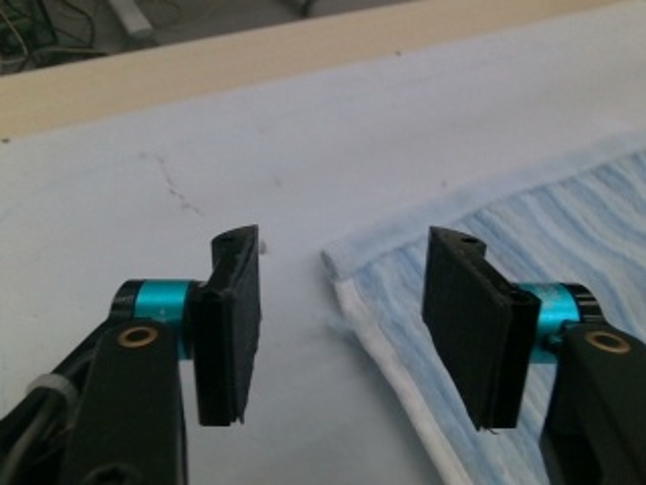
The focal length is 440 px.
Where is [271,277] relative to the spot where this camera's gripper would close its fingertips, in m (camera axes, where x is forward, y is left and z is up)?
(0.042, 0.022, -0.005)

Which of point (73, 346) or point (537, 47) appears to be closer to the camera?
point (73, 346)

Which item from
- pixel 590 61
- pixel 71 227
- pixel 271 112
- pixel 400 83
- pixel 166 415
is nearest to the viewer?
pixel 166 415

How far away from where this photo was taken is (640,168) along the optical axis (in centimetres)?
21.0

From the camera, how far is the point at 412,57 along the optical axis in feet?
0.80

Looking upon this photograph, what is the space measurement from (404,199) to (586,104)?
0.13 metres

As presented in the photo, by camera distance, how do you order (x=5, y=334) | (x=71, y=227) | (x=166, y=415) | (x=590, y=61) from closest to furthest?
(x=166, y=415)
(x=5, y=334)
(x=71, y=227)
(x=590, y=61)

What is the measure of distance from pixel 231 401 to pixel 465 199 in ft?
0.47

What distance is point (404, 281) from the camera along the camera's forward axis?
6.33 inches

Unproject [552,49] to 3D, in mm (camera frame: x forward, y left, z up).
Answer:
(264, -135, 114)

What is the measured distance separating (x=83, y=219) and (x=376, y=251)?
0.11 m

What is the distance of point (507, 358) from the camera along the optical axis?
0.07 metres

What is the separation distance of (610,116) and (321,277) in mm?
182

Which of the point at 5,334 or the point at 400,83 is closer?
the point at 5,334

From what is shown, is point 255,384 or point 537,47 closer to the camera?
point 255,384

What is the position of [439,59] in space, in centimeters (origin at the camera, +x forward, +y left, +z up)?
(24.6, -6.4, 10.2)

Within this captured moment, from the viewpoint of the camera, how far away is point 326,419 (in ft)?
0.43

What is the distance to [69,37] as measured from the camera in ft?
4.18

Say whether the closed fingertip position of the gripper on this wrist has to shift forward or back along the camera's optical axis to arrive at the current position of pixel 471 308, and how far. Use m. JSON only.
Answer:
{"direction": "back", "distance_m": 0.031}

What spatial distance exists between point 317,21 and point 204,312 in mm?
253

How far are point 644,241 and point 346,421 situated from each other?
0.477ft

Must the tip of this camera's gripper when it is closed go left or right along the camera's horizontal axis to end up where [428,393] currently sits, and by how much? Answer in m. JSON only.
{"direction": "right", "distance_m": 0.029}

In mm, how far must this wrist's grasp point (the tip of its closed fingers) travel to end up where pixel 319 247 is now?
52

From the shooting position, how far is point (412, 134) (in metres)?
0.21

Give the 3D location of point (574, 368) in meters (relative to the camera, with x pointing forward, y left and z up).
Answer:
(0.067, -0.037, -0.019)

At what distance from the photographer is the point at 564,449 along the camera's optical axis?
0.229 ft

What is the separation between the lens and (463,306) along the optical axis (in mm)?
87
